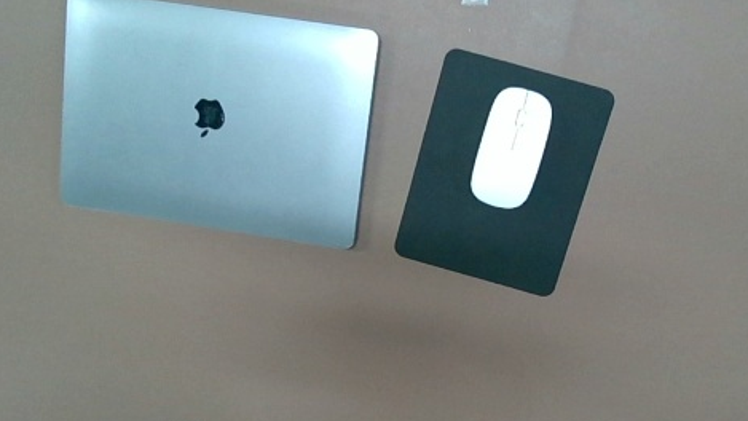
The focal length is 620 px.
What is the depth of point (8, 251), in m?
0.641
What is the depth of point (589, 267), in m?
0.599
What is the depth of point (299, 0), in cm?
57.6
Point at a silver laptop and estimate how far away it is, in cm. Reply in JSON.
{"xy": [209, 117], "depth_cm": 58.6}
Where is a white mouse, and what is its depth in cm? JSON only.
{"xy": [514, 137], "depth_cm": 58.2}
